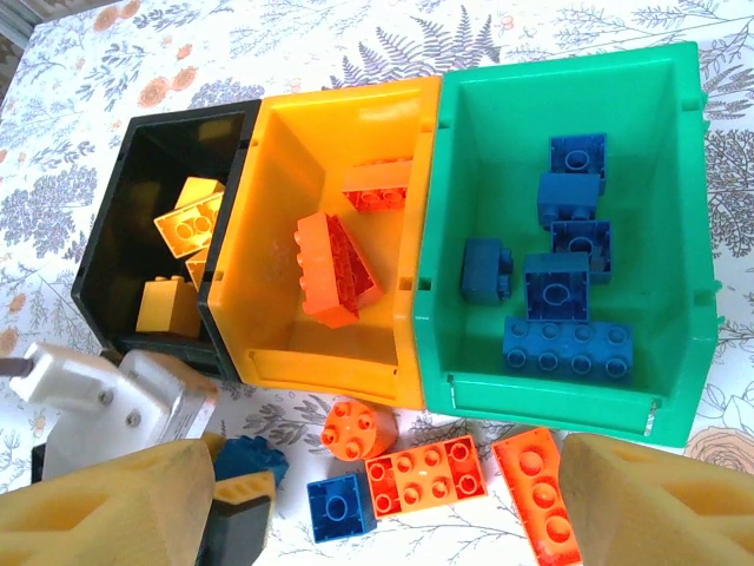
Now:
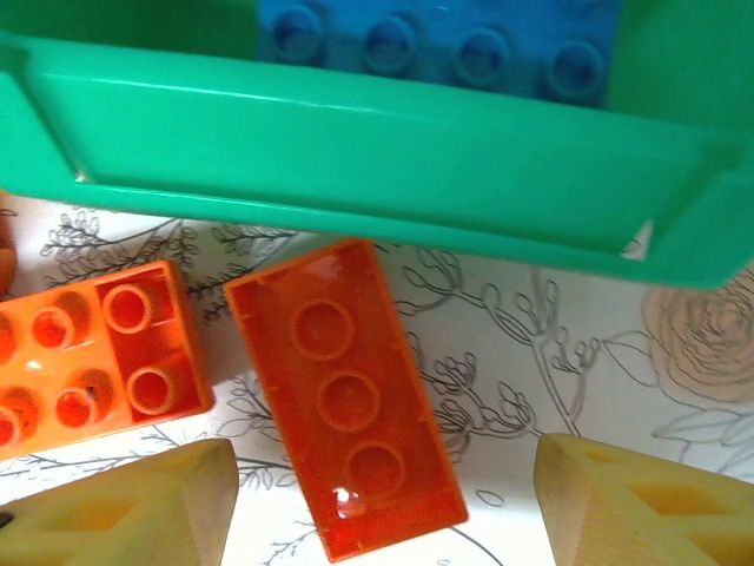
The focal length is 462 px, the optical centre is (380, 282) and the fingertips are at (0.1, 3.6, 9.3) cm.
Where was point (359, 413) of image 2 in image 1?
[548, 502]
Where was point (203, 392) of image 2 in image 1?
[484, 487]
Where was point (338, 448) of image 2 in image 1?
[541, 518]
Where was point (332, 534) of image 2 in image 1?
[542, 562]
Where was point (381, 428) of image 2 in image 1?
[558, 510]
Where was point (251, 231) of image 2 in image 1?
[495, 423]
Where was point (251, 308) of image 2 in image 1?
[502, 454]
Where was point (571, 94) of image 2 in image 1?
[615, 376]
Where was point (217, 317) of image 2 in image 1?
[485, 458]
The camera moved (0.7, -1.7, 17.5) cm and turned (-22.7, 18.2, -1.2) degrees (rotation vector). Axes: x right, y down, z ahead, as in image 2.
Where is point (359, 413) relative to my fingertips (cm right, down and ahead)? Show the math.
Same point in image 1: (548, 502)
Lens distortion: small
With the camera's turn undone = (548, 502) rotated by (22.7, -18.2, 1.2) degrees = (383, 299)
Parallax in y = 299 - 413 = -114 px
Pixels from centre = 299 - 282 = 17 px
Depth = (focal length × move down - pixels from centre × move ahead) / parallax = (462 × (-1.7) - 17 × 17.5) / (-114) = (-785.4 - 297.5) / (-114) = -1082.9 / (-114) = 9.5 cm
Right of the camera = (x - centre x) × depth / focal length = (359 - 380) × 9.5 / 462 = -0.4 cm
Down from the camera = (y - centre y) × depth / focal length = (413 - 282) × 9.5 / 462 = 2.7 cm
Offset = (right, down, depth) - fingertips = (-0.4, 2.7, 9.5) - (0.1, 3.6, 9.3) = (-0.5, -0.9, 0.2) cm
If I closed now, would that point be between the fingertips? maybe
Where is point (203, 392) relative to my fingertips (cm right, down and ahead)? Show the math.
Same point in image 1: (484, 487)
Lens distortion: small
With the camera's turn undone = (484, 487) rotated by (22.7, -18.2, 1.2) degrees = (329, 289)
Parallax in x = 329 - 203 = 126 px
Pixels from centre = 329 - 380 = -51 px
Depth = (focal length × move right - pixels from centre × move ahead) / parallax = (462 × 0.7 - (-51) × 17.5) / 126 = (323.4 - (-892.5)) / 126 = 1215.9 / 126 = 9.7 cm
Right of the camera = (x - centre x) × depth / focal length = (203 - 380) × 9.7 / 462 = -3.7 cm
Down from the camera = (y - centre y) × depth / focal length = (392 - 282) × 9.7 / 462 = 2.3 cm
Offset = (right, down, depth) - fingertips = (-3.7, 2.3, 9.7) - (0.1, 3.6, 9.3) = (-3.8, -1.3, 0.4) cm
If I closed now, would that point be between the fingertips? maybe
